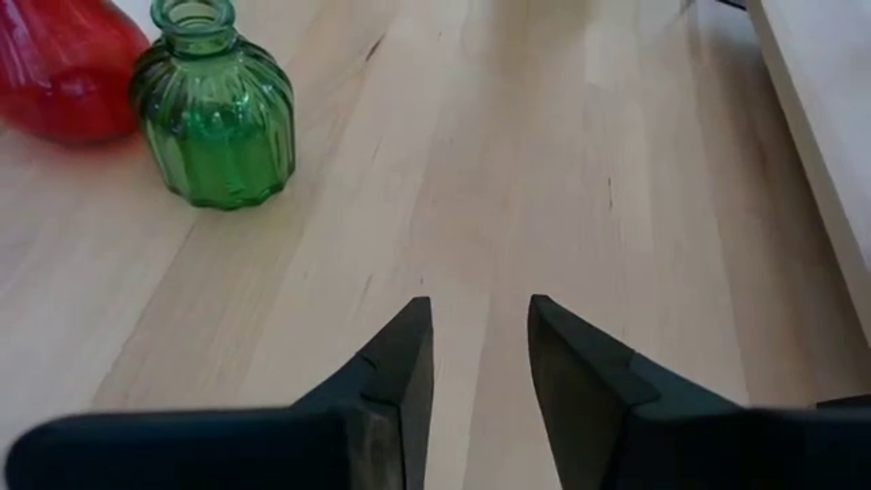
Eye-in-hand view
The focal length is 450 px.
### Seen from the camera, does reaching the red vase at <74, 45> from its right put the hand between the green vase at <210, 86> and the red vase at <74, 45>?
yes

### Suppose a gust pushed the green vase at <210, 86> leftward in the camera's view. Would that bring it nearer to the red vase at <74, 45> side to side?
yes

